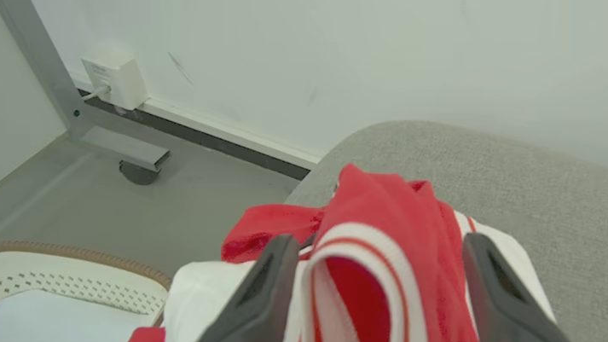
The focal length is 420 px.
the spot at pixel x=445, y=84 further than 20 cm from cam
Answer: Yes.
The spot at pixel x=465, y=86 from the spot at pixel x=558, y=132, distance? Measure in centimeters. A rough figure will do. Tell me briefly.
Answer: Close to 13 cm.
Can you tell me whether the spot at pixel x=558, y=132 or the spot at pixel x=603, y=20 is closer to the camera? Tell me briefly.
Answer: the spot at pixel x=603, y=20
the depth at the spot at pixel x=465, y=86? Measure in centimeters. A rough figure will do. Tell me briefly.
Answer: Looks like 52 cm.
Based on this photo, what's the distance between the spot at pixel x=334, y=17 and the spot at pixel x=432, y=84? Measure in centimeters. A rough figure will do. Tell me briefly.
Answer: Straight line: 16 cm.
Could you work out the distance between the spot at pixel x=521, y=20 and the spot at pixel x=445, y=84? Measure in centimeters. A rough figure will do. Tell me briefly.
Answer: Around 13 cm, point to point.
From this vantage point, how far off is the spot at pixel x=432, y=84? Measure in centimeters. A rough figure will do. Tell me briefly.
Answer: Somewhere near 55 cm.
